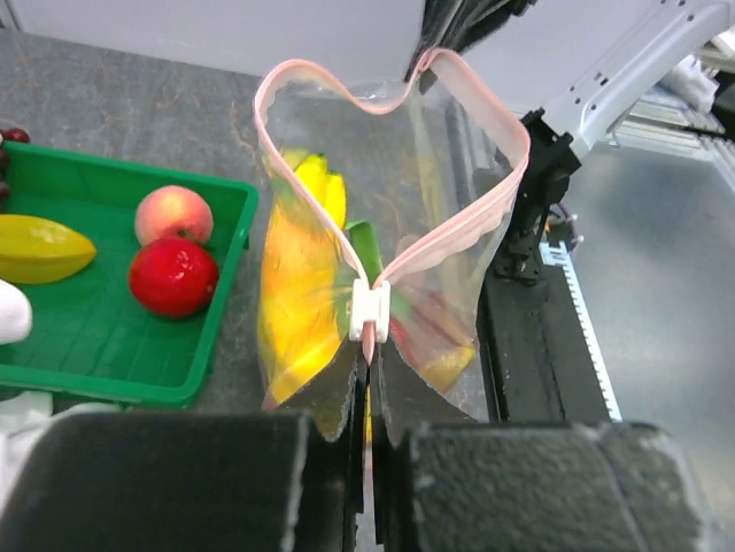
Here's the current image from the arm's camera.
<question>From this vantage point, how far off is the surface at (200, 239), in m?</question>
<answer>around 0.453 metres</answer>
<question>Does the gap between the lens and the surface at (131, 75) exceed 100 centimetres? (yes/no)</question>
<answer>no</answer>
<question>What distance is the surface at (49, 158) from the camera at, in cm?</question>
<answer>around 45.5 centimetres</answer>
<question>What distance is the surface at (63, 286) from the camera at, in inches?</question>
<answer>around 17.1 inches</answer>
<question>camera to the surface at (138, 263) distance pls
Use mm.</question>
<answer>around 391 millimetres</answer>
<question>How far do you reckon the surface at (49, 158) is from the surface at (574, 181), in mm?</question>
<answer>around 701 millimetres</answer>
